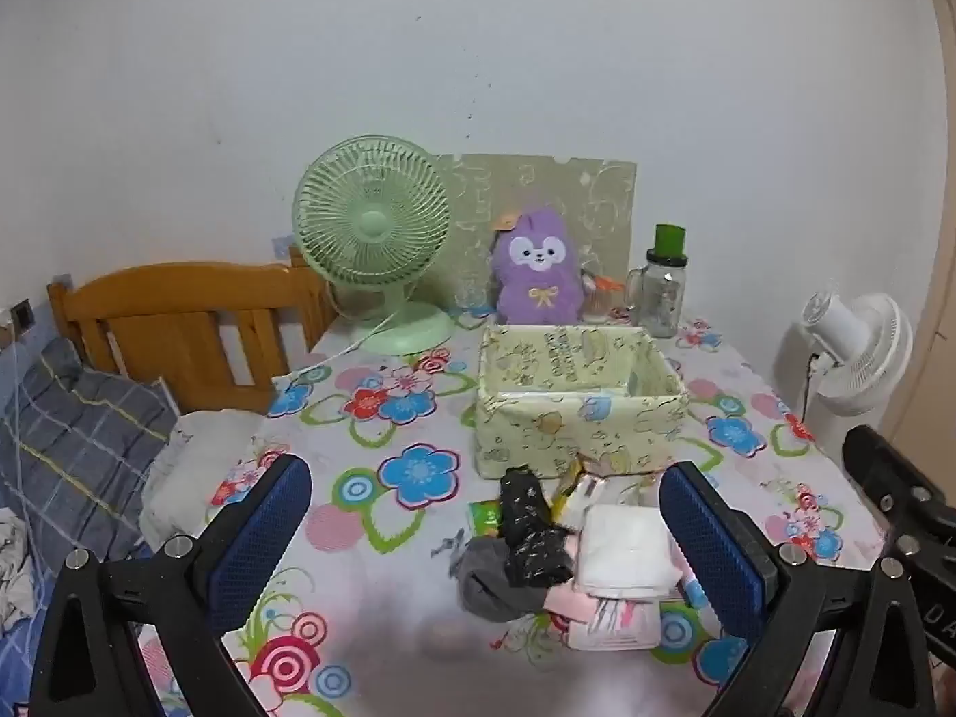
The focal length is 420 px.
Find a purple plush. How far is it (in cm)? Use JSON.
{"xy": [533, 259], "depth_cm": 66.7}
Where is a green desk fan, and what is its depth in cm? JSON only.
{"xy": [370, 206], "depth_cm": 49.9}
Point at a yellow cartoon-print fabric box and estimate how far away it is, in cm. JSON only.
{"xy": [552, 416], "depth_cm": 35.6}
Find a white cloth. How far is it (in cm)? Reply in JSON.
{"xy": [624, 558], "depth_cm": 27.2}
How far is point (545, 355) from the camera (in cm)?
50.1
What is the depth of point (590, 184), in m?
0.71
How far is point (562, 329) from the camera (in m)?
0.49
